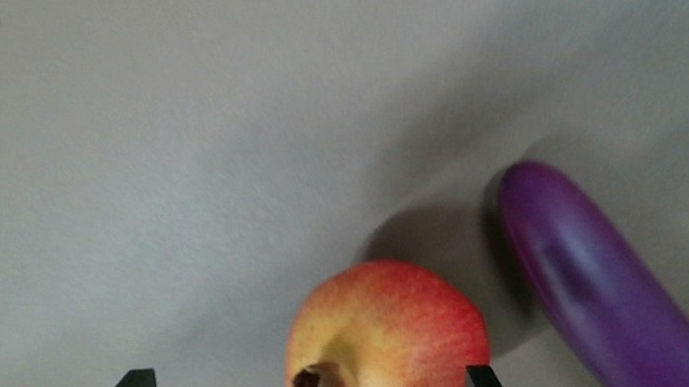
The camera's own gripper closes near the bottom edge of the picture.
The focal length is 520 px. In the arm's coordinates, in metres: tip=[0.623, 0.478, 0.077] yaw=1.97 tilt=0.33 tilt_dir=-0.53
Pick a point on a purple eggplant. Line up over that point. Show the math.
Purple eggplant: pixel (618, 303)
Going straight down, the gripper lands at: (320, 362)
Error right in the image ≈ 0.093 m
Error up in the image ≈ 0.018 m
Image right, in the arm's axes = (cos(yaw), sin(yaw)) = (cos(1.97), sin(1.97)) = (-0.389, 0.921)
Image up, in the arm's axes = (-sin(yaw), cos(yaw)) = (-0.921, -0.389)
Move = error right × image right + error up × image up = 0.093 × (-0.389, 0.921) + 0.018 × (-0.921, -0.389) = (-0.053, 0.079) m
Goal = tip + move = (0.623, 0.478) + (-0.053, 0.079) = (0.570, 0.557) m
Length of the move = √((-0.053)² + 0.079²) = 0.095 m
Already lined up (within 0.02 m)? 0.095 ≥ 0.02, so no
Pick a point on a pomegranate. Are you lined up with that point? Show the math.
Pomegranate: pixel (386, 364)
Going straight down, the gripper lands at: (320, 362)
Error right in the image ≈ 0.021 m
Error up in the image ≈ 0.002 m
Image right, in the arm's axes = (cos(yaw), sin(yaw)) = (cos(1.97), sin(1.97)) = (-0.389, 0.921)
Image up, in the arm's axes = (-sin(yaw), cos(yaw)) = (-0.921, -0.389)
Move = error right × image right + error up × image up = 0.021 × (-0.389, 0.921) + 0.002 × (-0.921, -0.389) = (-0.010, 0.019) m
Goal = tip + move = (0.623, 0.478) + (-0.010, 0.019) = (0.613, 0.497) m
Length of the move = √((-0.010)² + 0.019²) = 0.021 m
Lined up (within 0.02 m)? 0.021 ≥ 0.02, so no
